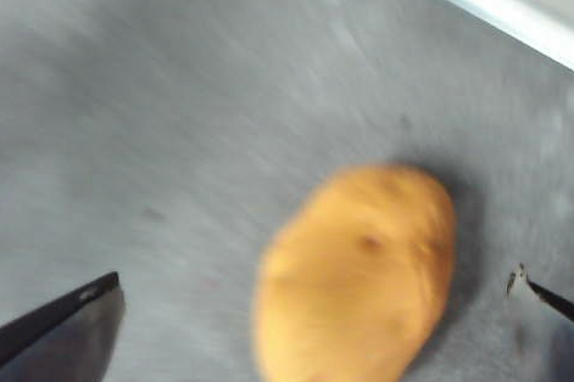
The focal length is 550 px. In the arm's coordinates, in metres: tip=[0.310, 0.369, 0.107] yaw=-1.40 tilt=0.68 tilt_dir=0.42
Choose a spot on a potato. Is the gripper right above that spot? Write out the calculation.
Potato: pixel (356, 286)
Spot straight below the gripper: (340, 301)
Error right in the picture: about 0.005 m
Error up in the picture: about 0.005 m
Picture right, in the arm's axes = (cos(yaw), sin(yaw)) = (cos(-1.40), sin(-1.40)) = (0.170, -0.985)
Picture up, in the arm's axes = (-sin(yaw), cos(yaw)) = (0.985, 0.170)
Move = error right * picture right + error up * picture up = 0.005 * (0.170, -0.985) + 0.005 * (0.985, 0.170) = (0.006, -0.004) m
Goal = tip + move = (0.310, 0.369) + (0.006, -0.004) = (0.316, 0.365) m
Length of the move = sqrt(0.006^2 + (-0.004)^2) = 0.007 m
Lined up (within 0.02 m)? 0.007 < 0.02, so yes
